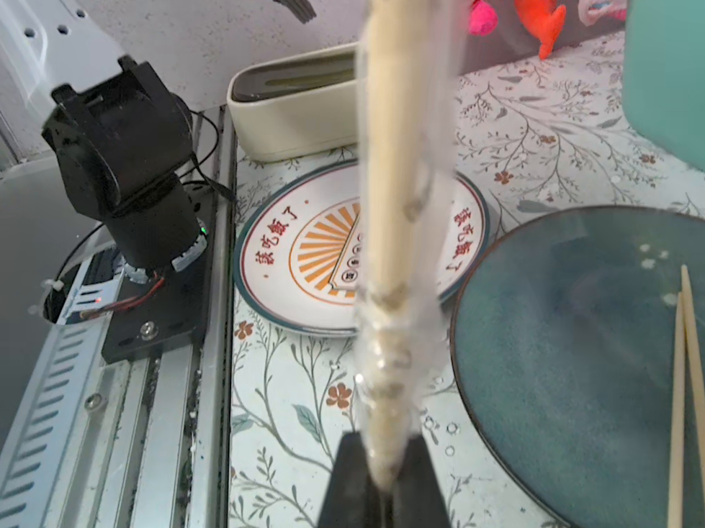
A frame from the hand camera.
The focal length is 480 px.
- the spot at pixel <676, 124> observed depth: 15.0 in
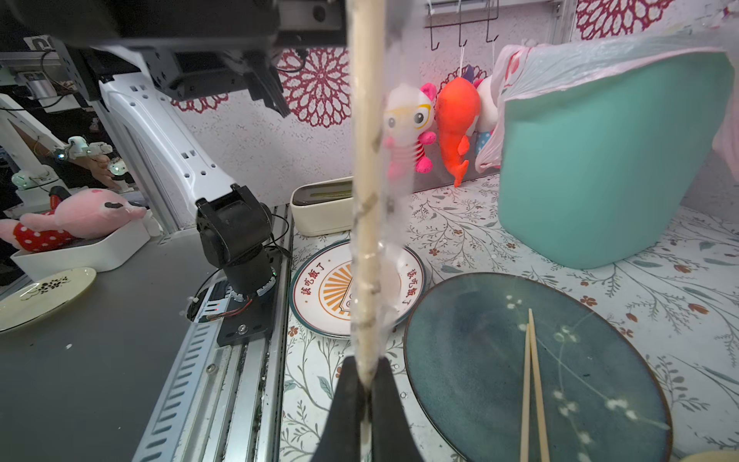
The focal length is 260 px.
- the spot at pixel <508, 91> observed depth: 13.6 in
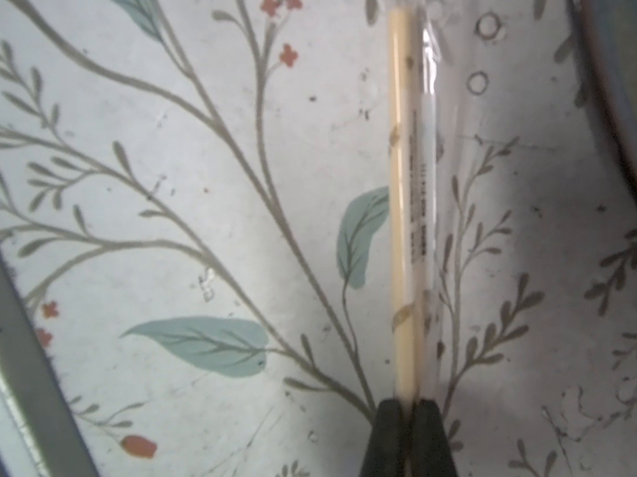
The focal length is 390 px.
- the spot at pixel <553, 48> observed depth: 3.0 in
